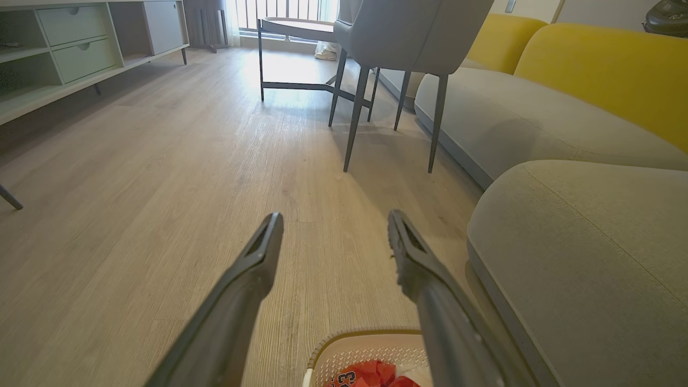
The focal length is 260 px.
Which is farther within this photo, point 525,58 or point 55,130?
point 525,58

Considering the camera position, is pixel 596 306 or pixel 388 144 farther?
pixel 388 144

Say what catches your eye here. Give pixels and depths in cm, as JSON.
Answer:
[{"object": "grey chair", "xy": [408, 31], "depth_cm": 81.9}]

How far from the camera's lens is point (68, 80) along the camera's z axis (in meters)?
1.117

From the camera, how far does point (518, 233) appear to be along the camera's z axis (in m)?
0.509

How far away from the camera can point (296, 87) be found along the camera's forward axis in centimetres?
163.3

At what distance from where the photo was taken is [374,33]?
83.6 centimetres

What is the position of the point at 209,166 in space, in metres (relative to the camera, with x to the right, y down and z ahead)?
(-0.515, -0.071, 1.017)

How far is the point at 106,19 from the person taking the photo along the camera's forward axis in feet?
4.186

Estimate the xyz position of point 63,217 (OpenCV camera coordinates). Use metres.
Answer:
(-0.805, 0.097, 0.724)

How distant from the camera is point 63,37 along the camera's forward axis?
107.1cm

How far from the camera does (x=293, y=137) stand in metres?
1.288

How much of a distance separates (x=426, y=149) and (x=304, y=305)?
1.014 metres

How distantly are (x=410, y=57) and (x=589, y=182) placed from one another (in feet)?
2.064

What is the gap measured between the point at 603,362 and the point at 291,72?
8.188ft

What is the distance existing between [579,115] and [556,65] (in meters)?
0.640

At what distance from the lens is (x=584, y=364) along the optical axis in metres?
0.367
